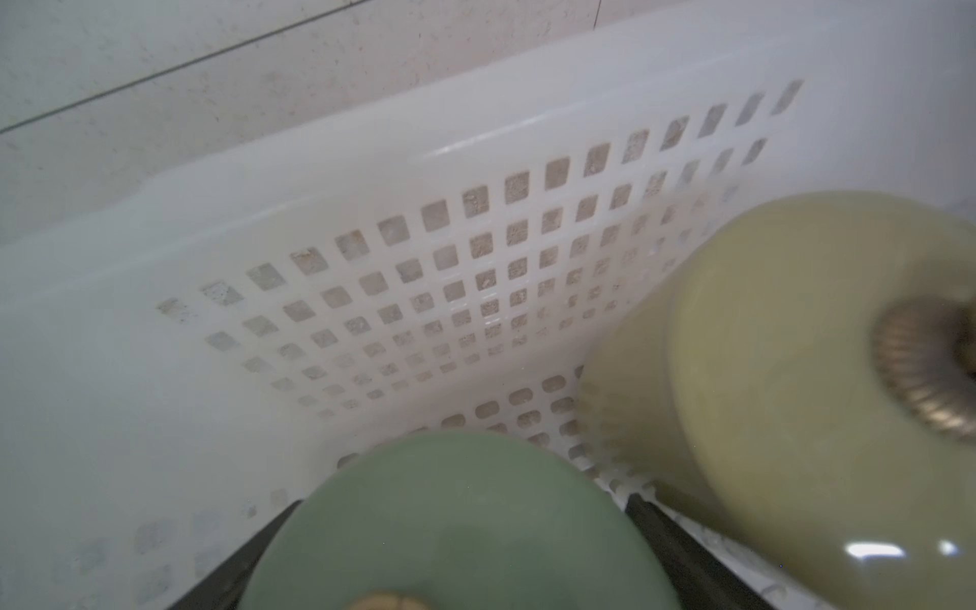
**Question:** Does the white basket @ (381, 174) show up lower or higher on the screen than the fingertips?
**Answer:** higher

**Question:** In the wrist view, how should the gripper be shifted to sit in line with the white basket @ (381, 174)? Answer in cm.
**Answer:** 2 cm left and 8 cm up

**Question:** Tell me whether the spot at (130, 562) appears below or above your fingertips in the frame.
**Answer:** below

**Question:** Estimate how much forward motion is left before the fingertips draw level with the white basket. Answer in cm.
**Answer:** 1 cm

